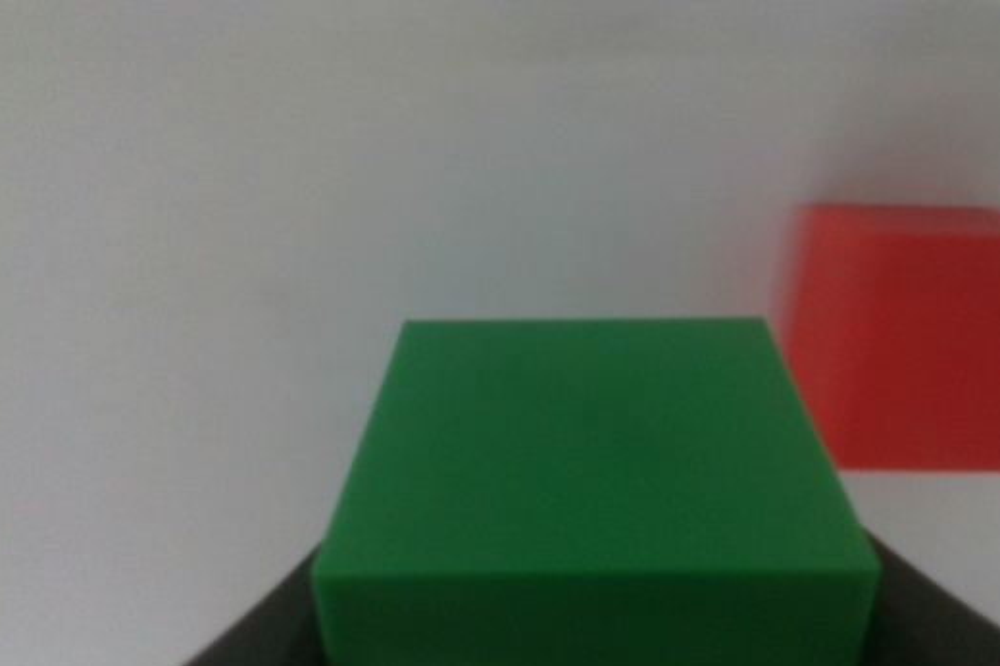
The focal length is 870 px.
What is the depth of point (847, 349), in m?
0.169
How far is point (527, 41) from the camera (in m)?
0.204
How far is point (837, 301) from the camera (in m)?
0.175
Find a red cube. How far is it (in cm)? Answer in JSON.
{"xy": [941, 295], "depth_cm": 16.2}
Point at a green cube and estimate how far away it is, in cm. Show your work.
Position in the image: (595, 537)
Edge pixels: (339, 505), (849, 505)
Apparent size = 849 − 339 = 510 px
Physical size ≈ 5.8 cm
Distance from the camera = focal length × physical size / apparent size = 870 × 5.8 / 510 = 9.9 cm
